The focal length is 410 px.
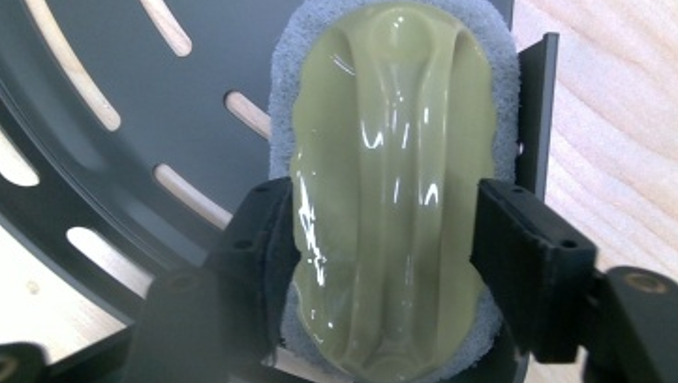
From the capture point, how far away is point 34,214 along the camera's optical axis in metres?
0.137

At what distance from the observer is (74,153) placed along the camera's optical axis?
0.527ft

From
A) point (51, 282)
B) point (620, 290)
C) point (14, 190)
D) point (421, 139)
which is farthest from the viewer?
point (51, 282)

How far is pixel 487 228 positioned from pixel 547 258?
0.068 ft

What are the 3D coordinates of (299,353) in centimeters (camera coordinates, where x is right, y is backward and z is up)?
(-1.2, -12.8, -5.1)

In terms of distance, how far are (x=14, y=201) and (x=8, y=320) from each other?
78 millimetres

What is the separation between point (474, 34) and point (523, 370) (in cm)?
9.0

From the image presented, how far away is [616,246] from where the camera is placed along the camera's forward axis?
15.4 cm

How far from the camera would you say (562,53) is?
14.5cm

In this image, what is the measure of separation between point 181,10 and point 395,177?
11.2cm

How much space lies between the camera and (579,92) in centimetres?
14.6

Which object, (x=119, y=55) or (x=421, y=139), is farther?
(x=119, y=55)

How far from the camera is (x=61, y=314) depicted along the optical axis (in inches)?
6.92

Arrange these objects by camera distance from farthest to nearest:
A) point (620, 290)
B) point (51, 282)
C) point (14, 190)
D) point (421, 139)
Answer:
point (51, 282) → point (14, 190) → point (421, 139) → point (620, 290)

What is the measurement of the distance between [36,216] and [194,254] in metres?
0.053

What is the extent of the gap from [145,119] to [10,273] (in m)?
0.091

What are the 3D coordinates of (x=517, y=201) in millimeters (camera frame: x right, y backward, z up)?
(38, -85, -2)

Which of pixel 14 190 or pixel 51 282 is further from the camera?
pixel 51 282

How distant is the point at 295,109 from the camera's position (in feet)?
0.358

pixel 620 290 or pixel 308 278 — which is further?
pixel 308 278

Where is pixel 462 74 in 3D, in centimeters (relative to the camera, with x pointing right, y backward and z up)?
(3.1, -10.2, 3.0)

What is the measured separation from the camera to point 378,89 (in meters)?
0.092

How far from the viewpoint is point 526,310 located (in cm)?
7.6
